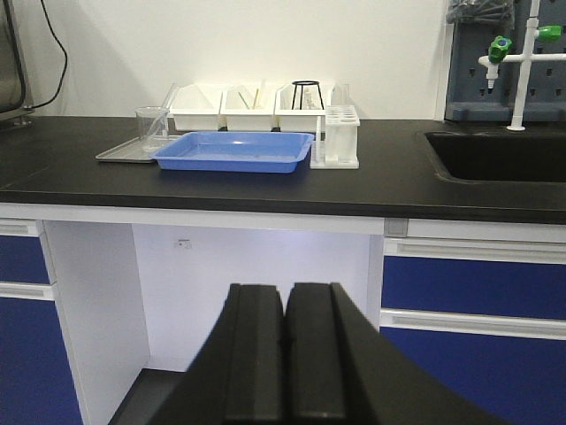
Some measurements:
How far into the scene is pixel (78,379), counting from the camera? 102 cm
What's the camera depth reading for pixel (397,79)? 134 cm
Is pixel (209,82) more remote from the camera than pixel (17,266)? Write 1 for yes and 0 for no. 1
Give the 3D distance separating pixel (316,79) and pixel (397,79). 25 cm
